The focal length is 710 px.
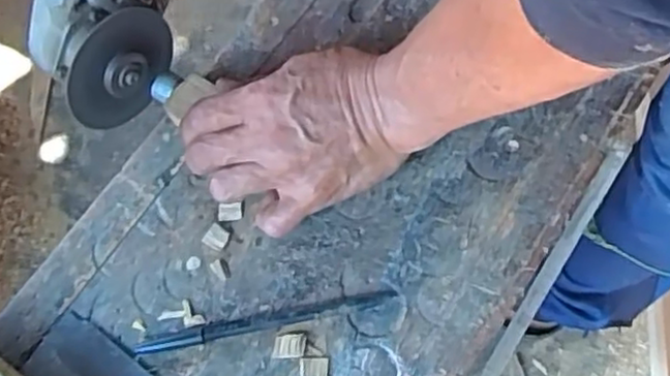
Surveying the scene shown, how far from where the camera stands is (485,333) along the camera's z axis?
413mm

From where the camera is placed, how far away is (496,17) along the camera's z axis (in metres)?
0.272

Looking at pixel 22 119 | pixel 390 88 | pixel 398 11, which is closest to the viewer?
pixel 390 88

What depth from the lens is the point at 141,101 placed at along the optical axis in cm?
46.5

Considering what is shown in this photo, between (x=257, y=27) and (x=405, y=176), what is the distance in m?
0.151

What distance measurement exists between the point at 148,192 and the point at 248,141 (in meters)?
0.096

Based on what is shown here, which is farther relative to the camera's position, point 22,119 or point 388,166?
point 22,119

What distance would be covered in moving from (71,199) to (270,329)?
2.152 feet

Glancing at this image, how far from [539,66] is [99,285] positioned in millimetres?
306

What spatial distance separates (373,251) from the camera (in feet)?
1.435

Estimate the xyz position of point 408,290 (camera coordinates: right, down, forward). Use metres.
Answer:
(0.045, 0.063, 0.427)

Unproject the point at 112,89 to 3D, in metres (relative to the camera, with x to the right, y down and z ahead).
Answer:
(-0.131, -0.058, 0.426)

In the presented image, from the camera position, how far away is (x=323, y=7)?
19.85 inches

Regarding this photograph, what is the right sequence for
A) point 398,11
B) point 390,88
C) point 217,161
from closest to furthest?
point 390,88, point 217,161, point 398,11

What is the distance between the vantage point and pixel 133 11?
0.423 m

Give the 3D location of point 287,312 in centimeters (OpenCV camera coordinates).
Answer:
(-2.8, 7.6, 42.8)

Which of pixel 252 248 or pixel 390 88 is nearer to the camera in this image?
pixel 390 88

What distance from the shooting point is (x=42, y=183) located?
1.007 m

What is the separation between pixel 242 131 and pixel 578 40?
220 mm

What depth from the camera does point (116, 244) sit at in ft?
1.494

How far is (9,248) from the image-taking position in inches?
38.65

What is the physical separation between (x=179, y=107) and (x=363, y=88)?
4.92 inches
